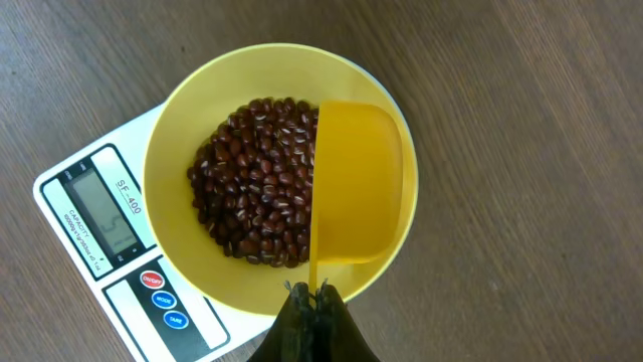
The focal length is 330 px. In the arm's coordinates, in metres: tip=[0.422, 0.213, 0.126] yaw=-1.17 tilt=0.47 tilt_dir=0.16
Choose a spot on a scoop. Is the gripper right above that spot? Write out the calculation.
Scoop: pixel (358, 150)
Where the gripper would land: (300, 249)
Gap right in the picture ≈ 0.013 m
Gap up in the picture ≈ 0.044 m
Picture right, in the arm's axes = (cos(yaw), sin(yaw)) = (cos(-1.17), sin(-1.17)) = (0.390, -0.921)
Picture up, in the arm's axes = (-sin(yaw), cos(yaw)) = (0.921, 0.390)
Move = gap right * picture right + gap up * picture up = 0.013 * (0.390, -0.921) + 0.044 * (0.921, 0.390) = (0.046, 0.005) m
New position = tip + move = (0.422, 0.213) + (0.046, 0.005) = (0.468, 0.218) m
Length of the move = sqrt(0.046^2 + 0.005^2) = 0.046 m
Lined up (within 0.02 m)? 0.046 >= 0.02, so no
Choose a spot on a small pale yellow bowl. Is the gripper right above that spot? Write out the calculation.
Small pale yellow bowl: pixel (279, 70)
Where the gripper would land: (300, 249)
Gap right in the picture ≈ -0.012 m
Gap up in the picture ≈ 0.089 m
Picture right, in the arm's axes = (cos(yaw), sin(yaw)) = (cos(-1.17), sin(-1.17)) = (0.390, -0.921)
Picture up, in the arm's axes = (-sin(yaw), cos(yaw)) = (0.921, 0.390)
Move = gap right * picture right + gap up * picture up = -0.012 * (0.390, -0.921) + 0.089 * (0.921, 0.390) = (0.077, 0.046) m
New position = tip + move = (0.422, 0.213) + (0.077, 0.046) = (0.499, 0.259) m
Length of the move = sqrt(0.077^2 + 0.046^2) = 0.090 m
Lined up (within 0.02 m)? 0.090 >= 0.02, so no
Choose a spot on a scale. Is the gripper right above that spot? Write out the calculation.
Scale: pixel (177, 327)
Where the gripper would land: (300, 249)
Gap right in the picture ≈ -0.075 m
Gap up in the picture ≈ -0.053 m
Picture right, in the arm's axes = (cos(yaw), sin(yaw)) = (cos(-1.17), sin(-1.17)) = (0.390, -0.921)
Picture up, in the arm's axes = (-sin(yaw), cos(yaw)) = (0.921, 0.390)
Move = gap right * picture right + gap up * picture up = -0.075 * (0.390, -0.921) + (-0.053) * (0.921, 0.390) = (-0.078, 0.048) m
New position = tip + move = (0.422, 0.213) + (-0.078, 0.048) = (0.344, 0.261) m
Length of the move = sqrt((-0.078)^2 + 0.048^2) = 0.092 m
Lined up (within 0.02 m)? 0.092 >= 0.02, so no
